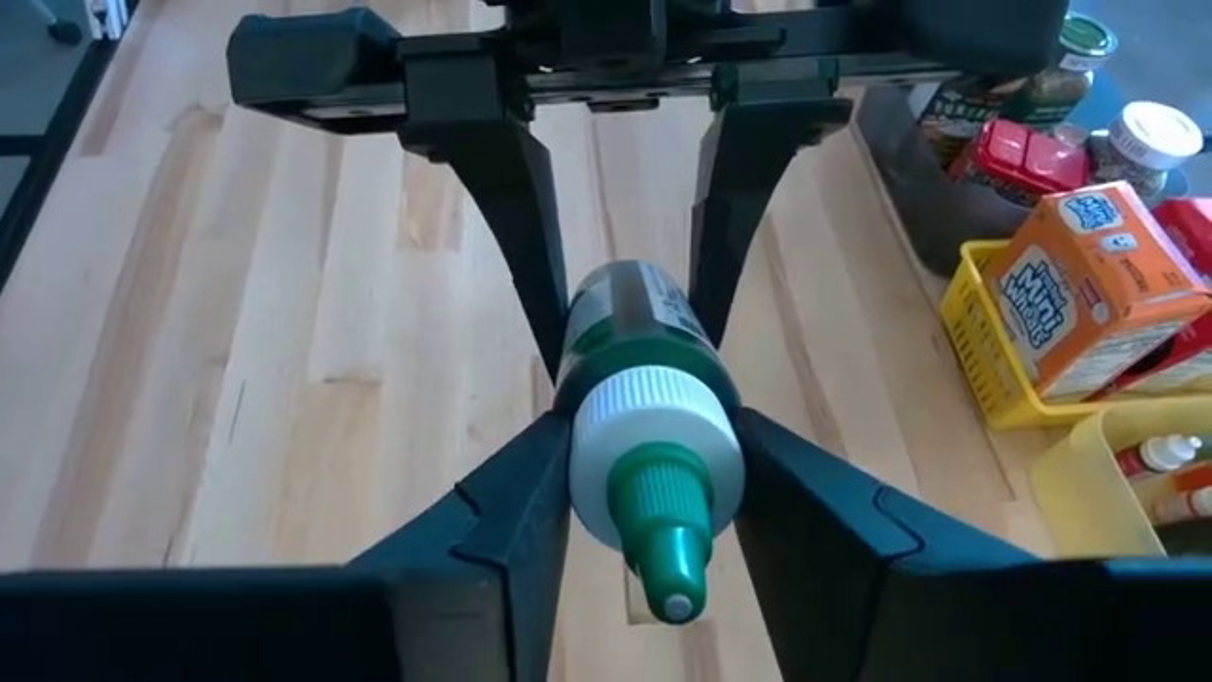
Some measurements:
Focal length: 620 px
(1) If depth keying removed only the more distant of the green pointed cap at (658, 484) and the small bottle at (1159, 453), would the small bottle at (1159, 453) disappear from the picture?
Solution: Yes
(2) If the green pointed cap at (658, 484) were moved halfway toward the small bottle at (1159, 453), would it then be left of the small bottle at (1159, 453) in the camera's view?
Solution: Yes
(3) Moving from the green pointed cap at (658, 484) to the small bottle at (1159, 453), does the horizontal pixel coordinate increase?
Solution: Yes
